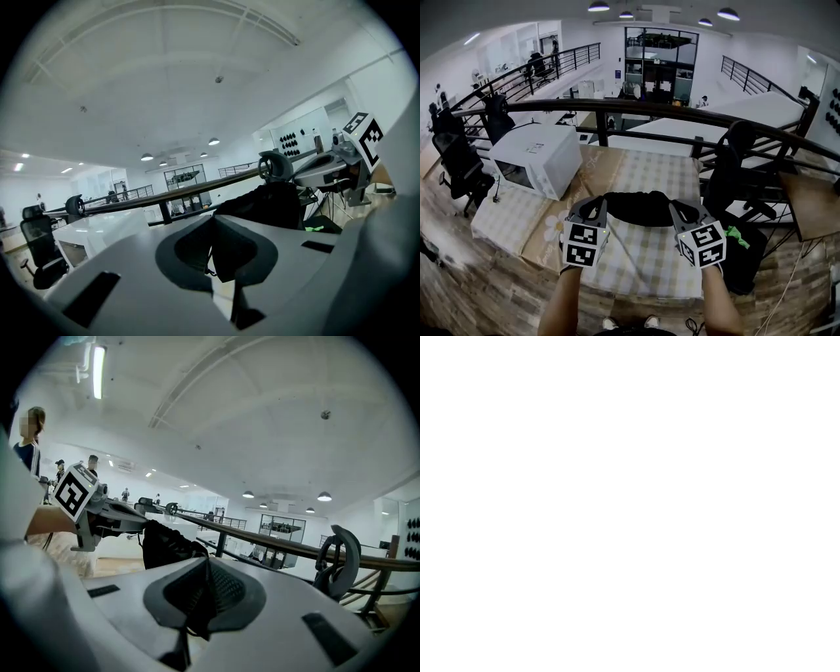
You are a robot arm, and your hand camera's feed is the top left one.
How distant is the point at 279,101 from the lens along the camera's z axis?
2.201 m

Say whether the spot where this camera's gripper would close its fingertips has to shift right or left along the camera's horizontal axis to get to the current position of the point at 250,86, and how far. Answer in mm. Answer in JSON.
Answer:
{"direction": "right", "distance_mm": 1282}

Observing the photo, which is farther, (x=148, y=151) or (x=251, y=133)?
(x=148, y=151)

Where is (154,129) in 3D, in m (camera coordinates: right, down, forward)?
(-2.296, -1.536, 3.581)

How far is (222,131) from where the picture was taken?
5348 millimetres

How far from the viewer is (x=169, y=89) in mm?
2197

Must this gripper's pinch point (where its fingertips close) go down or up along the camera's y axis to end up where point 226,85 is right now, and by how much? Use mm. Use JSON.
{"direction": "up", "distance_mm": 2541}

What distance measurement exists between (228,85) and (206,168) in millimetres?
5666

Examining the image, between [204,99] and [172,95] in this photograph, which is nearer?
[172,95]

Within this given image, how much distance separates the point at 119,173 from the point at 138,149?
1.590 meters

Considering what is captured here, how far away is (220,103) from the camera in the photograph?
10.618ft

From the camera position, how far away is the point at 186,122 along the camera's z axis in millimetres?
3872

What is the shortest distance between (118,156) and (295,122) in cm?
743.8

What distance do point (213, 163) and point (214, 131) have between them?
300.9 centimetres

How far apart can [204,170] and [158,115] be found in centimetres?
505.7

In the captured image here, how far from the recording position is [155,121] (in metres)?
3.174

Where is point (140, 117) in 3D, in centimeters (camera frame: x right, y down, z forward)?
(-237.3, -166.1, 270.6)

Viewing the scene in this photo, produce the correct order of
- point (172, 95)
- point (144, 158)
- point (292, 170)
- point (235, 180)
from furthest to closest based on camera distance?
point (144, 158)
point (172, 95)
point (235, 180)
point (292, 170)

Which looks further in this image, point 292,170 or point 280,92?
point 280,92

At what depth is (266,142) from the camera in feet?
13.820

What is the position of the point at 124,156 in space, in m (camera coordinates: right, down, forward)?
(-3.845, -0.478, 3.571)

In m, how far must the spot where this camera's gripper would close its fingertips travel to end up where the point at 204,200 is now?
7.516

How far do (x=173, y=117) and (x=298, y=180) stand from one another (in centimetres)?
404.5

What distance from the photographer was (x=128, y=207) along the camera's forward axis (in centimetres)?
63.4

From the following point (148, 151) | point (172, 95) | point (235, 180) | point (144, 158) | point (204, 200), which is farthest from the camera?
point (204, 200)

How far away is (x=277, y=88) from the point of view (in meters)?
1.994

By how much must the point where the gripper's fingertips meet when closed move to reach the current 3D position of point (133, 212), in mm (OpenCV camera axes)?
(-359, 154, 255)
